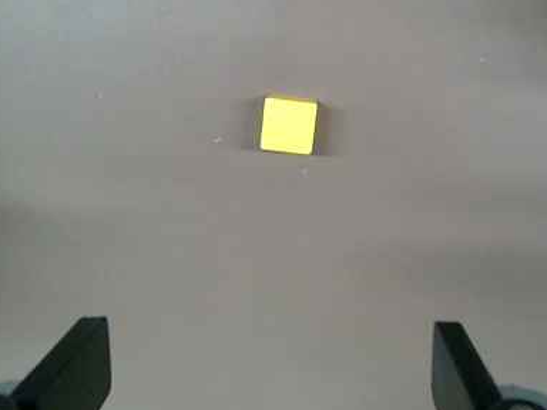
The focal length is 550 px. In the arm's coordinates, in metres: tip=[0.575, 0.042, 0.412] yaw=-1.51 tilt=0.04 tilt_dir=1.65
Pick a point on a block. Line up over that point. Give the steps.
Block: pixel (289, 125)
Spot straight below the gripper: (311, 152)
Gap right in the picture ≈ -0.021 m
Gap up in the picture ≈ 0.025 m
Picture right, in the arm's axes = (cos(yaw), sin(yaw)) = (cos(-1.51), sin(-1.51)) = (0.061, -0.998)
Picture up, in the arm's axes = (-sin(yaw), cos(yaw)) = (0.998, 0.061)
Move = gap right × picture right + gap up × picture up = -0.021 × (0.061, -0.998) + 0.025 × (0.998, 0.061) = (0.024, 0.022) m
Goal = tip + move = (0.575, 0.042) + (0.024, 0.022) = (0.599, 0.064) m
Distance to move = √(0.024² + 0.022²) = 0.033 m
Lined up already (within 0.02 m)? 0.033 ≥ 0.02, so no
